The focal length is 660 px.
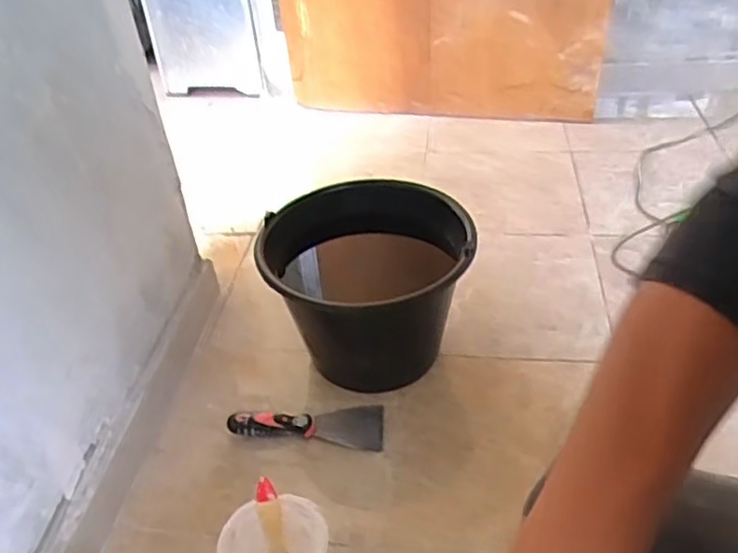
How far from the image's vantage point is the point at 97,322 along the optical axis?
2.454 ft

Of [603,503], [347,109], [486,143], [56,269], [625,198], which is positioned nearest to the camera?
[603,503]

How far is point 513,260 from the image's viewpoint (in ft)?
3.463

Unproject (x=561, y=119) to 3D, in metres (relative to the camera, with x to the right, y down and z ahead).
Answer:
(0.407, -0.332, 1.393)

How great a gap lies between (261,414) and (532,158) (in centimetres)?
76.7

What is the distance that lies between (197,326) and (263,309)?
0.118 m

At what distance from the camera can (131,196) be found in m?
0.809

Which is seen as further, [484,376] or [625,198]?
[625,198]

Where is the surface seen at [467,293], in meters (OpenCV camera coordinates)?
(0.149, 0.026, 1.000)

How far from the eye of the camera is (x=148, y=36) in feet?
5.806

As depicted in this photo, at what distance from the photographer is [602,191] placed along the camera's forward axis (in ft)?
3.921

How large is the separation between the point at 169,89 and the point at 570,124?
1.098 meters

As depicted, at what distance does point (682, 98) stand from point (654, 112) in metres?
0.067

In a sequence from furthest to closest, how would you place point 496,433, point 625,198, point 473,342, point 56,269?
point 625,198
point 473,342
point 496,433
point 56,269

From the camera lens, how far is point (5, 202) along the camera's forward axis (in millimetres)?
596

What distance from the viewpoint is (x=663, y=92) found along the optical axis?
144.2 cm

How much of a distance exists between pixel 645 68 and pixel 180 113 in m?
1.160

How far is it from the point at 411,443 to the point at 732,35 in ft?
3.741

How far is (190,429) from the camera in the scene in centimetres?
84.6

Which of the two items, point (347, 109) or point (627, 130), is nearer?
point (627, 130)

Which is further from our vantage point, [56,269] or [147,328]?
[147,328]

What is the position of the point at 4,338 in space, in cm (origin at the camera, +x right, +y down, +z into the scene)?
(-33.0, 5.6, 59.8)

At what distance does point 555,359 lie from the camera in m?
0.898
